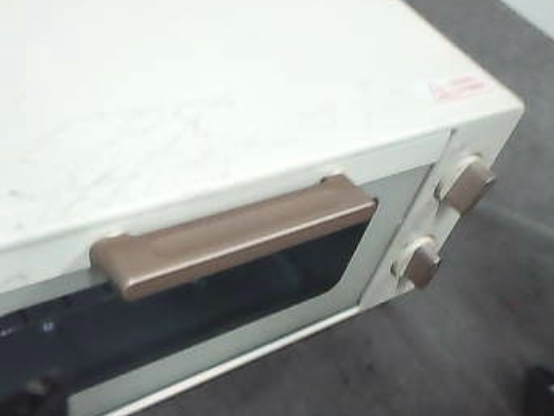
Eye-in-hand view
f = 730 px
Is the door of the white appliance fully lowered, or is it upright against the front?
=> Upright against the front
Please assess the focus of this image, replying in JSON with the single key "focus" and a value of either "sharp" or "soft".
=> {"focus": "soft"}
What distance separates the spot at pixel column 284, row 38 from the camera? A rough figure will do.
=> 41cm
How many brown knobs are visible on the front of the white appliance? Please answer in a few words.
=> Two brown knobs
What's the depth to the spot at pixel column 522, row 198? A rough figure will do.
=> 74cm
